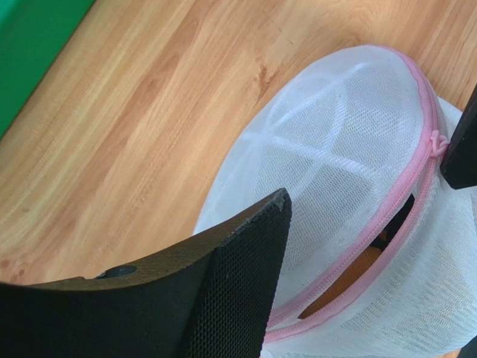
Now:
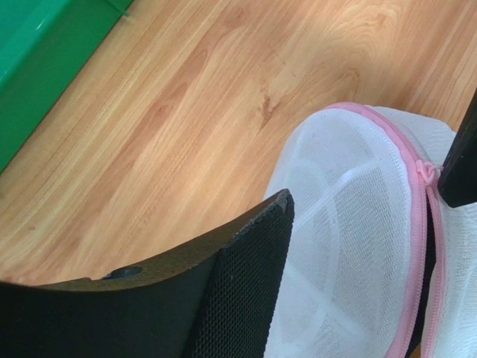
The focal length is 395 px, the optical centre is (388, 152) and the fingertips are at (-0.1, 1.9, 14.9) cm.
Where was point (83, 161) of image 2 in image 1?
[74, 139]
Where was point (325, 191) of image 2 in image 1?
[323, 157]
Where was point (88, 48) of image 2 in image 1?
[72, 20]
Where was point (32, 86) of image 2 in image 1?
[14, 60]
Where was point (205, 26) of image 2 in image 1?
out of view
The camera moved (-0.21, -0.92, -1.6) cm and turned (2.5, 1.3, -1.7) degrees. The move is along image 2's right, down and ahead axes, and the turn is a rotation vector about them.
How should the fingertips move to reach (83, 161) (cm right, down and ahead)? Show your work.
Same point in image 1: (74, 139)
Lens distortion: small
With the camera's turn undone = (74, 139) rotated by (-2.5, -1.3, 1.7) degrees = (60, 147)
Parallax in x = 60 - 83 = -23 px
Pixels from centre = 60 - 388 = -328 px
Depth = (focal length * move right - pixels from centre * move ahead) / parallax = (395 * (-0.21) - (-328) * (-1.6)) / (-23) = (-82.95 - 524.8) / (-23) = -607.75 / (-23) = 26.4 cm
Right of the camera ≈ -20.7 cm
Down from the camera ≈ 0.6 cm
Offset = (right, down, depth) - fingertips = (-20.7, 0.6, 26.4) - (-0.1, 1.9, 14.9) = (-20.6, -1.3, 11.5) cm
Would closing now pinch that exact spot? no
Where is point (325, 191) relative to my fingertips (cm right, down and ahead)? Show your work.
Same point in image 1: (323, 157)
Lens distortion: small
With the camera's turn undone = (323, 157) rotated by (-2.5, -1.3, 1.7) degrees = (313, 172)
Parallax in y = 172 - 191 = -19 px
Pixels from centre = 172 - 152 = 20 px
Depth = (focal length * move down - pixels from centre * move ahead) / parallax = (395 * (-0.92) - 20 * (-1.6)) / (-19) = (-363.4 - (-32)) / (-19) = -331.4 / (-19) = 17.4 cm
Right of the camera = (x - centre x) * depth / focal length = (325 - 388) * 17.4 / 395 = -2.8 cm
Down from the camera = (y - centre y) * depth / focal length = (191 - 152) * 17.4 / 395 = 1.7 cm
Offset = (right, down, depth) - fingertips = (-2.8, 1.7, 17.4) - (-0.1, 1.9, 14.9) = (-2.7, -0.2, 2.5) cm
Would closing now pinch that exact spot? no
